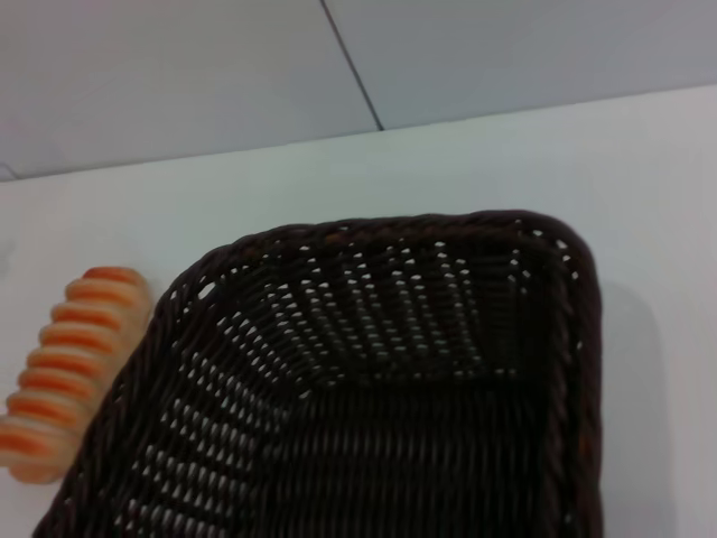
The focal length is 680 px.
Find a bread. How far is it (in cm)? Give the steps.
Pixel: (67, 370)
Edges: (12, 475), (127, 269)
Size in pixels = √((127 - 12)² + (475 - 269)²) = 236 px
True size ≈ 13.8 cm
Distance = focal length · true size / size in pixels = 680 · 13.8 / 236 = 39.8 cm
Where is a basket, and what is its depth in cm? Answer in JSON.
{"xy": [391, 391], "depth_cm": 37.2}
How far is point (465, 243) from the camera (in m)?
0.287
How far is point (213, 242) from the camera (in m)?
0.499
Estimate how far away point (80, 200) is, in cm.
59.7
